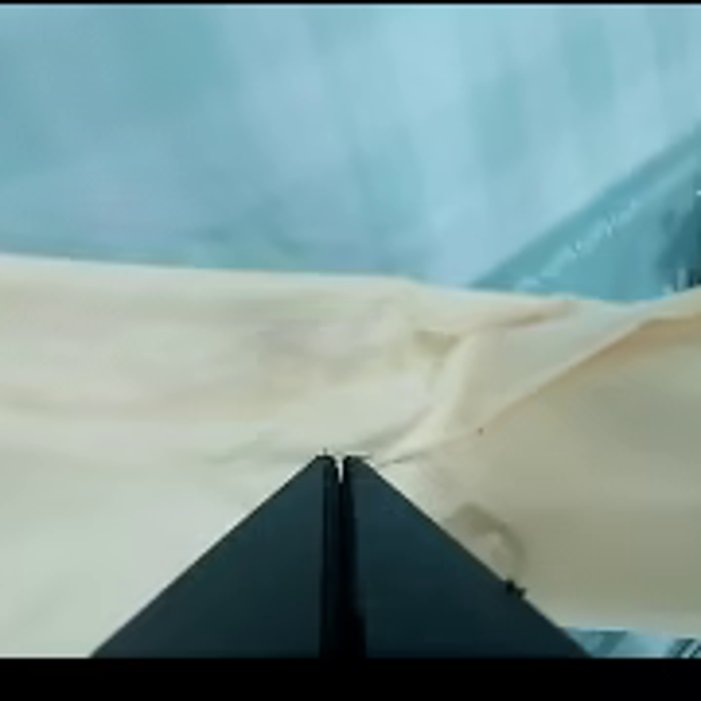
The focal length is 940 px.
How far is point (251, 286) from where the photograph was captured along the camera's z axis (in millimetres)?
355

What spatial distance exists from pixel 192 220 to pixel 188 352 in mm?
48

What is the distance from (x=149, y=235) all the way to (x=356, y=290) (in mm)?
100

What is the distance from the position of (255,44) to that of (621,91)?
9.56 inches

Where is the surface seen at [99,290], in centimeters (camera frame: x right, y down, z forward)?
(-8.4, -2.0, 31.4)

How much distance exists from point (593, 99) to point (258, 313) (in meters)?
0.234

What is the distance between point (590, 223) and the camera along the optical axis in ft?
1.640

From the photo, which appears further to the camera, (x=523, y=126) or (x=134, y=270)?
(x=523, y=126)

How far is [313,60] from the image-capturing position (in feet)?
1.174

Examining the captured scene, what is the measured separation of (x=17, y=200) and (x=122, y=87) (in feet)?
0.172

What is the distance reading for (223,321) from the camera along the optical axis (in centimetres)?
35.0

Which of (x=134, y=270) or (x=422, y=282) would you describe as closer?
(x=134, y=270)

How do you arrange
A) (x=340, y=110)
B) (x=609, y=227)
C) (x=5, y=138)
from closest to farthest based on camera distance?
(x=5, y=138), (x=340, y=110), (x=609, y=227)

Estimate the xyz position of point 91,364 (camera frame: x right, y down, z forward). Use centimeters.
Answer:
(-8.8, 0.5, 31.7)

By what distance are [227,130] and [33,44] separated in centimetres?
7.5

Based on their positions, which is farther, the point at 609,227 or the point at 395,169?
the point at 609,227

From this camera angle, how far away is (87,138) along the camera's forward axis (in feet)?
0.993

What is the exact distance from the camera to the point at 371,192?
0.389 metres

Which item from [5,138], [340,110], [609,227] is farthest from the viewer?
[609,227]

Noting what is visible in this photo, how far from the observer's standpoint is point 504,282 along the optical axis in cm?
45.9

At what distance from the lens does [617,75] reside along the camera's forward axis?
49.6 cm

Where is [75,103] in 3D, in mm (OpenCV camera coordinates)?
(-88, -79, 298)

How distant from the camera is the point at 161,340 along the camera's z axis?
334 mm
